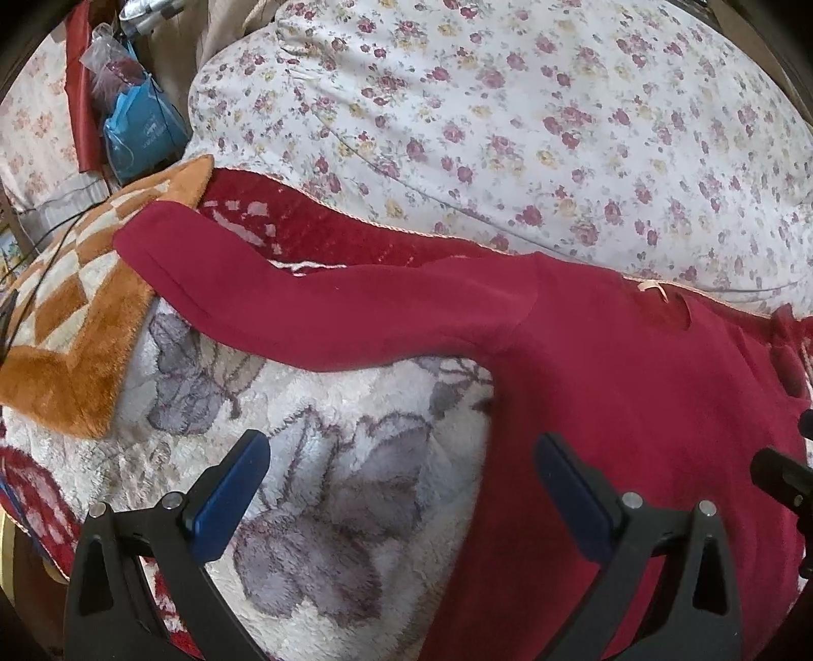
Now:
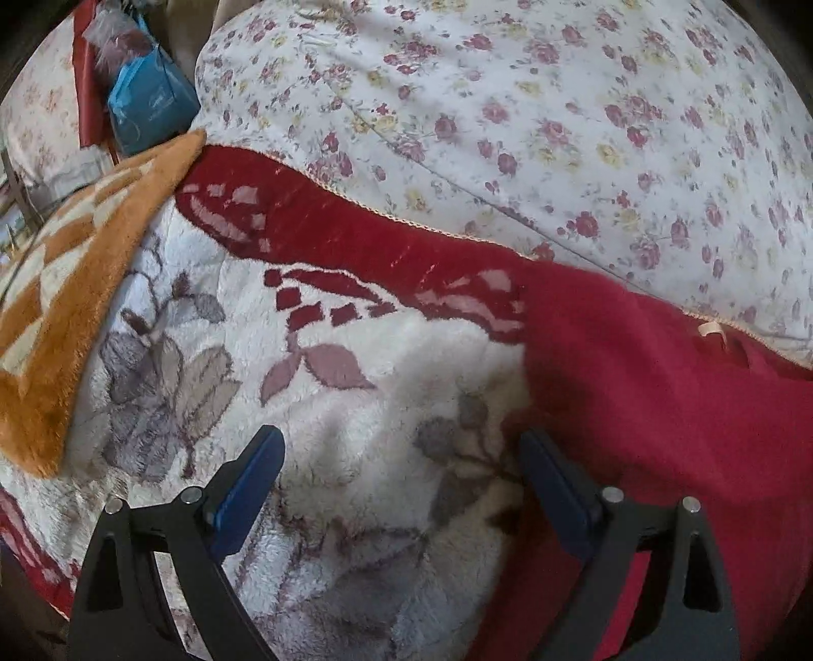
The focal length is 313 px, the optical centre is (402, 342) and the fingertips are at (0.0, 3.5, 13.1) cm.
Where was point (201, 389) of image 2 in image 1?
[237, 357]
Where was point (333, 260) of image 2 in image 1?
[332, 258]
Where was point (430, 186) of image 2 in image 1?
[404, 197]
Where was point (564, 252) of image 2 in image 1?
[516, 239]
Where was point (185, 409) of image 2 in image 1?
[224, 372]
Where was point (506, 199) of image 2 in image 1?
[466, 202]
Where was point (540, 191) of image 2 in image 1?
[492, 193]
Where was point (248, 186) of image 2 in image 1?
[259, 202]
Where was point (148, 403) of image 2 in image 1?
[189, 372]
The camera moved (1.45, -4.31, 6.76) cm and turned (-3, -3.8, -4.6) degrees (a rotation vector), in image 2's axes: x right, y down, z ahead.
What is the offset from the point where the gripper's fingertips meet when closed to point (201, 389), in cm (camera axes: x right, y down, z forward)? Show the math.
Same point in image 1: (237, 357)
Lens distortion: too large to triangulate
Depth by eye ≈ 18.4 cm
Right of the camera ≈ -14.0 cm
Down from the camera ≈ 3.3 cm
From the fingertips = (right, down, depth) − fingertips = (-14.0, 3.3, 18.4) − (0.0, 3.5, 13.1) = (-14.0, -0.2, 5.3) cm
Between the fingers? no
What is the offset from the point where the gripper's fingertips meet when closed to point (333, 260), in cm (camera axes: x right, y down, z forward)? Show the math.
Same point in image 1: (332, 258)
Lens distortion: small
With the camera's turn undone = (332, 258) rotated by (3, 3.8, 4.6) degrees = (360, 237)
Shift in x = 360 − 333 = 27 px
Pixels from centre = 360 − 402 = -42 px
Depth = (focal length × move right − pixels from centre × move ahead) ÷ shift = (313 × 1.45 − (-42) × 6.76) ÷ 27 = (453.85 − (-283.92)) ÷ 27 = 737.77 ÷ 27 = 27.3 cm
Right of the camera ≈ -6.3 cm
Down from the camera ≈ -7.5 cm
From the fingertips = (right, down, depth) − fingertips = (-6.3, -7.5, 27.3) − (0.0, 3.5, 13.1) = (-6.3, -11.0, 14.2) cm
Between the fingers? no
